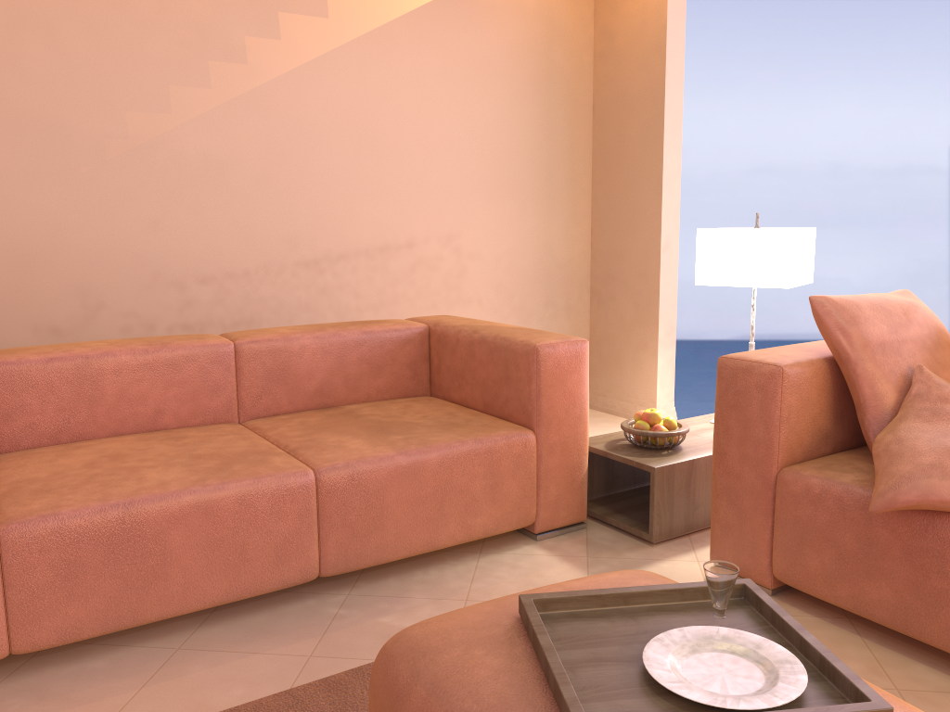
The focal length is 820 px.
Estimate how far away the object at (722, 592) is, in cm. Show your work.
Opposite edges: (732, 563), (714, 616)
True size ≈ 9.7 cm
Apparent size = √((732 − 714)² + (616 − 563)²) = 56 px
Depth = focal length × true size / apparent size = 820 × 9.7 / 56 = 142.0 cm
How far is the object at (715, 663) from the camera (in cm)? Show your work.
Opposite edges: (642, 652), (807, 682)
True size ≈ 25.5 cm
Apparent size = √((807 − 642)² + (682 − 652)²) = 168 px
Depth = focal length × true size / apparent size = 820 × 25.5 / 168 = 124.5 cm
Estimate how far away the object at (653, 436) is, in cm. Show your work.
Opposite edges: (621, 427), (688, 432)
True size ≈ 23.6 cm
Apparent size = √((688 − 621)² + (432 − 427)²) = 67 px
Depth = focal length × true size / apparent size = 820 × 23.6 / 67 = 288.8 cm
